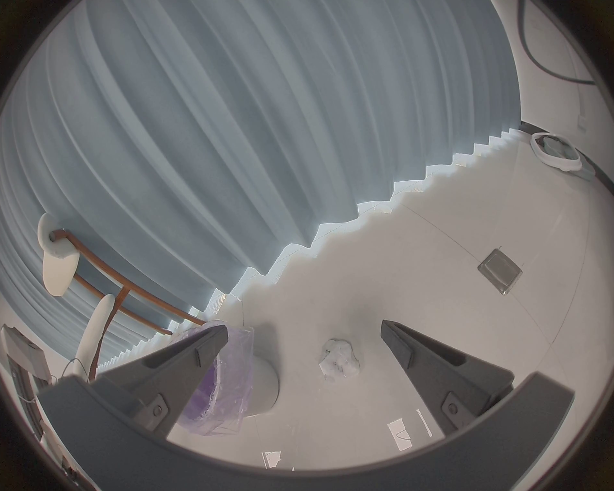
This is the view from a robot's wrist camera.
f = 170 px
point column 158, row 276 or point column 370, row 103 farther away ... point column 158, row 276
point column 280, row 290 or point column 313, row 120 farther away ... point column 280, row 290
point column 402, row 282 ↔ point column 189, row 123 distance ... 28.9 inches
